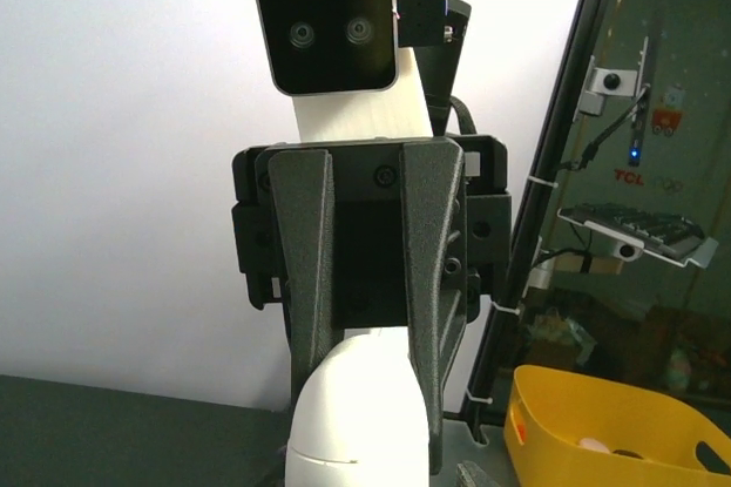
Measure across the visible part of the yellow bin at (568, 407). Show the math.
Actual span: about 32.1 cm
Edges: (505, 426), (716, 426)
Apparent span = 716 - 505 = 211 px
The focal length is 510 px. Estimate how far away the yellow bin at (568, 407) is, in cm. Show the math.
Depth = focal length * actual span / apparent span = 510 * 32.1 / 211 = 77.6 cm
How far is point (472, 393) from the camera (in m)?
0.843
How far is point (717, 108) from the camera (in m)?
2.692
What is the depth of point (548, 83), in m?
0.752
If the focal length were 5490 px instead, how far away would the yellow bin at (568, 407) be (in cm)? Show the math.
Depth = focal length * actual span / apparent span = 5490 * 32.1 / 211 = 835.2 cm
